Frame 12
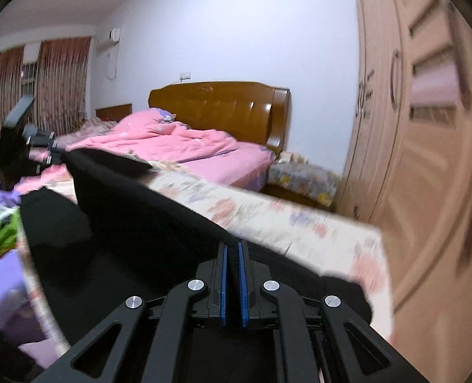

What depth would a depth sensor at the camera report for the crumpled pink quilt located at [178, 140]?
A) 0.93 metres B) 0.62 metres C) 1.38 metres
C
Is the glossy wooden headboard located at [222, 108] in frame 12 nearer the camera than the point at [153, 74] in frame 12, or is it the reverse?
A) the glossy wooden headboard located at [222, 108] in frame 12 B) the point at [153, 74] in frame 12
A
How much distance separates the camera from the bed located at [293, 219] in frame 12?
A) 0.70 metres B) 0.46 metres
B
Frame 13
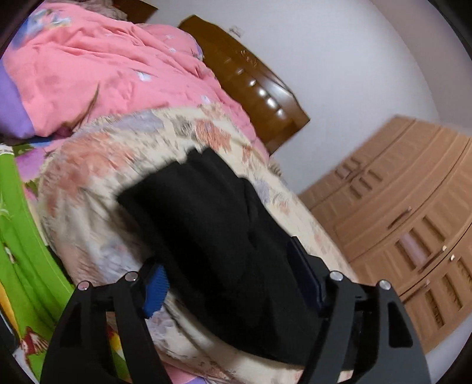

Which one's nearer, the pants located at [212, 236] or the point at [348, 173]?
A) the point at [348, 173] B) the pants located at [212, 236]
B
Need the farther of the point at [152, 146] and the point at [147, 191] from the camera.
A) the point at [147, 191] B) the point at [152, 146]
B
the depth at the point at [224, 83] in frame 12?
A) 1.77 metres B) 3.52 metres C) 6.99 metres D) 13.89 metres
A
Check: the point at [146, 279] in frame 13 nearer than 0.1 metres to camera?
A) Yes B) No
A
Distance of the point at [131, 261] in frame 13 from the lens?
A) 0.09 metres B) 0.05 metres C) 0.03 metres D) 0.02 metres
A
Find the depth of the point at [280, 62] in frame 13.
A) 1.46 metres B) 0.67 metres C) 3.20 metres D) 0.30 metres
A
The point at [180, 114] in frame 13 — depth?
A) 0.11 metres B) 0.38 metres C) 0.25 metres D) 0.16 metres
C
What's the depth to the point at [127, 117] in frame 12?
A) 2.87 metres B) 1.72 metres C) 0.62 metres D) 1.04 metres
B
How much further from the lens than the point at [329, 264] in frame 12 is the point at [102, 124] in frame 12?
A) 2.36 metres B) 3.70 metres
A
